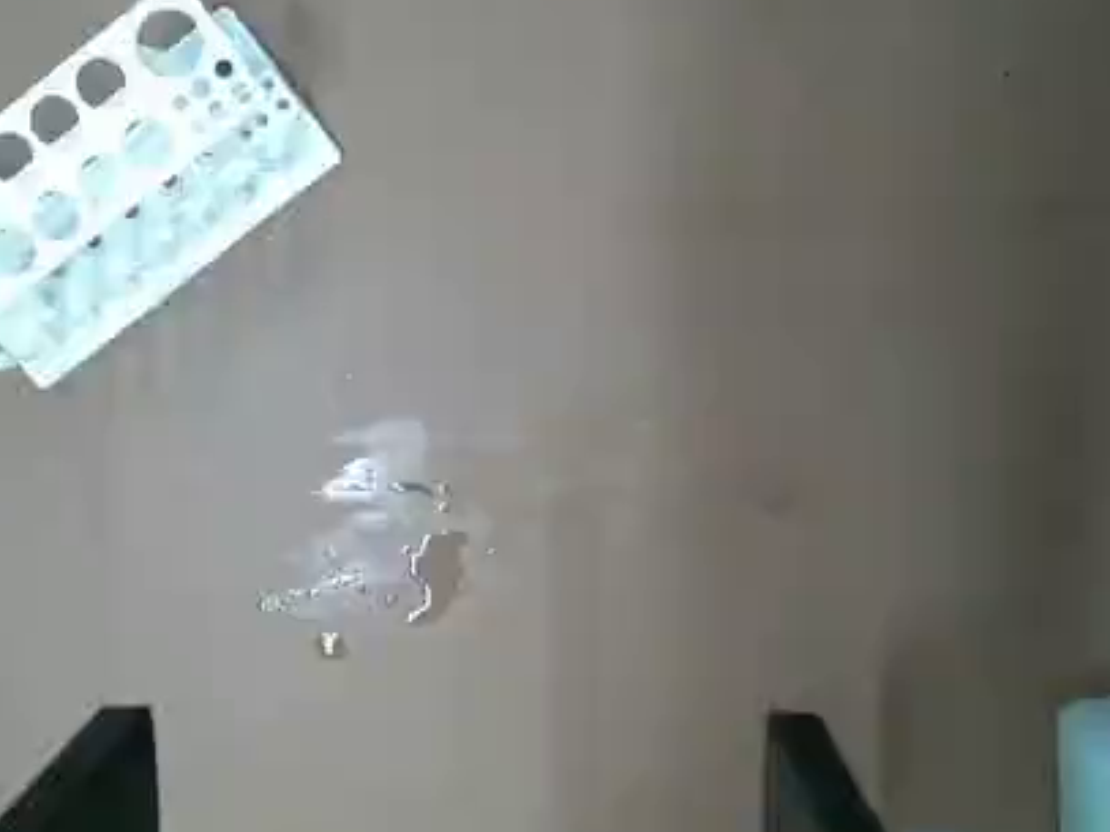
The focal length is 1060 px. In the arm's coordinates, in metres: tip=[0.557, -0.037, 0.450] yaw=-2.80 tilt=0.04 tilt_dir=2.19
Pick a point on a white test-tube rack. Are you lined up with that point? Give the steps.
White test-tube rack: at (66, 178)
Where the gripper would land: (513, 347)
Error right in the image: about -0.206 m
Error up in the image: about 0.093 m
Image right, in the arm's axes = (cos(yaw), sin(yaw)) = (cos(-2.80), sin(-2.80)) = (-0.942, -0.335)
Image up, in the arm's axes = (-sin(yaw), cos(yaw)) = (0.335, -0.942)
Move = error right * image right + error up * image up = -0.206 * (-0.942, -0.335) + 0.093 * (0.335, -0.942) = (0.225, -0.019) m
New position = tip + move = (0.557, -0.037) + (0.225, -0.019) = (0.782, -0.056) m
Distance to move = sqrt(0.225^2 + (-0.019)^2) = 0.226 m
Lined up (within 0.02 m)? 0.226 >= 0.02, so no
